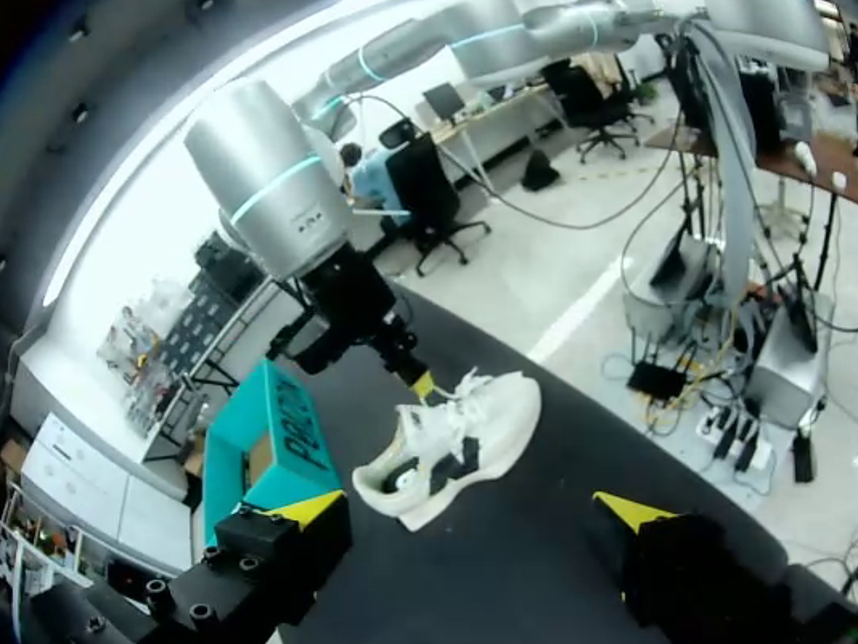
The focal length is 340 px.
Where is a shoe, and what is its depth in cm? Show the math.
Pixel: (450, 447)
Endpoints: (362, 497), (537, 385)
Size in pixels = sqrt((537 - 362)^2 + (497 - 385)^2) = 208 px
Physical size: about 27.5 cm
Depth = focal length * physical size / size in pixels = 340 * 27.5 / 208 = 45.0 cm
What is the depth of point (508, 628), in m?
0.32
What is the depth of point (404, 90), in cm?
249.2
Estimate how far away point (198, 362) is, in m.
2.20
